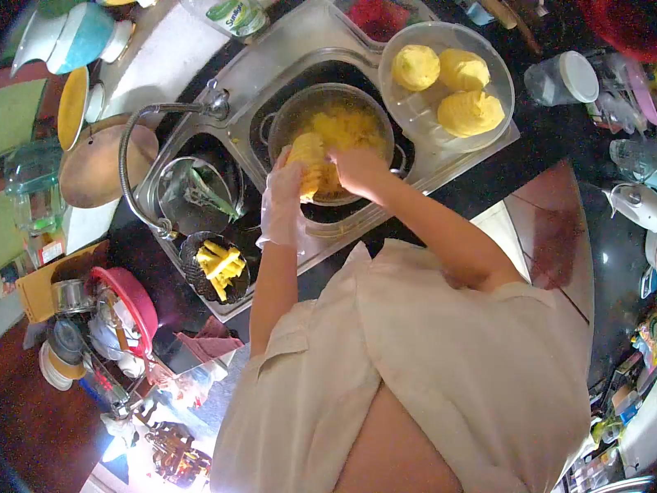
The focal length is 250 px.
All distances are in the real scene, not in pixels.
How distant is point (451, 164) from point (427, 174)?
0.050 metres

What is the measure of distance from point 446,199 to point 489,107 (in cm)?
21.2

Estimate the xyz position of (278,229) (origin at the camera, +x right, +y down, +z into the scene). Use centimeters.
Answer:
(-8.0, -2.8, 40.2)

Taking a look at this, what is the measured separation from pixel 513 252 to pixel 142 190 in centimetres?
164.4

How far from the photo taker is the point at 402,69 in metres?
0.289

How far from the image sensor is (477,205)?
0.420 metres

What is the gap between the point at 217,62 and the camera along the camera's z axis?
40.2 centimetres

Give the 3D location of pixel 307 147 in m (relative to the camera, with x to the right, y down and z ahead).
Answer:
(-0.043, -0.195, 0.471)

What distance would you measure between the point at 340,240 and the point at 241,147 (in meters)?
0.293

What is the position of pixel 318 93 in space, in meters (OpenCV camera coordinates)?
(-0.024, -0.325, 0.468)

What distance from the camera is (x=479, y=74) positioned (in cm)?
25.2

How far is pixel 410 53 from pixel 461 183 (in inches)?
9.95

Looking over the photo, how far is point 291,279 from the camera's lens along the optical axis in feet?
1.347

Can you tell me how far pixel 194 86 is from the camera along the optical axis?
0.436 meters

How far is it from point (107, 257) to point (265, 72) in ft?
2.707

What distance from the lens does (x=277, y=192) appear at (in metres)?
0.412

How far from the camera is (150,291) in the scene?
71.1cm

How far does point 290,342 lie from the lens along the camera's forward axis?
0.793 ft
